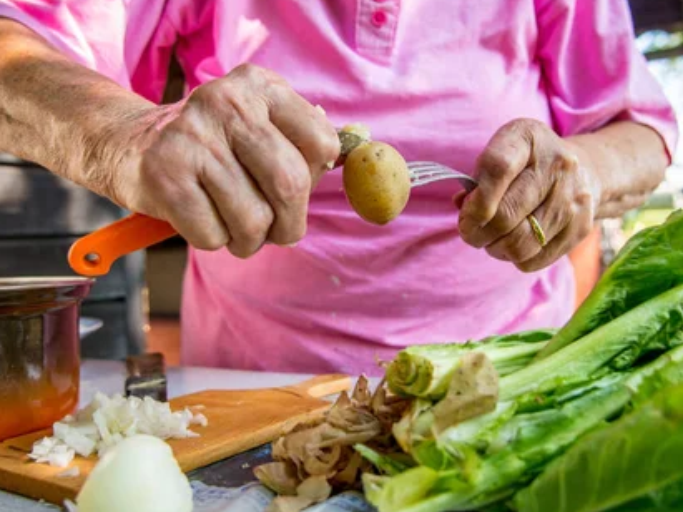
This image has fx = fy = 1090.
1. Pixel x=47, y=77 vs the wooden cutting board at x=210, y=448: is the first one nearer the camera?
No.
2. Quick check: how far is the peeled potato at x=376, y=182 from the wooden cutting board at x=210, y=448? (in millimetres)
I get 211 millimetres.
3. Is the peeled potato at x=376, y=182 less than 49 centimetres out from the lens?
No.
